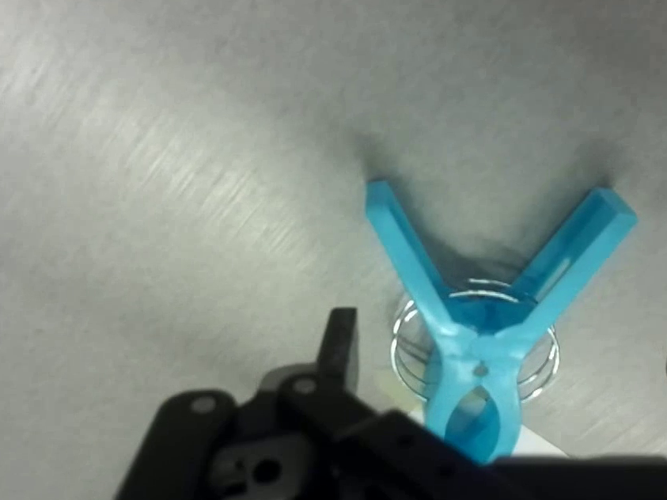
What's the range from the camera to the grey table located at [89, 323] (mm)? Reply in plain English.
Looking through the camera, the grey table located at [89, 323] is about 209mm away.
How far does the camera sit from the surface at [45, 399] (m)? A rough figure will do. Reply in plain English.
The distance from the camera to the surface at [45, 399] is 0.23m.
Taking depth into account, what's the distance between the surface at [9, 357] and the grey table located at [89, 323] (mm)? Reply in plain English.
Measured point to point, the surface at [9, 357] and the grey table located at [89, 323] are 34mm apart.
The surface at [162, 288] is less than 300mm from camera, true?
yes
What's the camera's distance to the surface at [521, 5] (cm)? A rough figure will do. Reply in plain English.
The camera sees the surface at [521, 5] at a depth of 15cm.
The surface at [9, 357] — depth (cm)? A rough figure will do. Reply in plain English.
Relative to the camera, the surface at [9, 357] sits at a depth of 22cm.
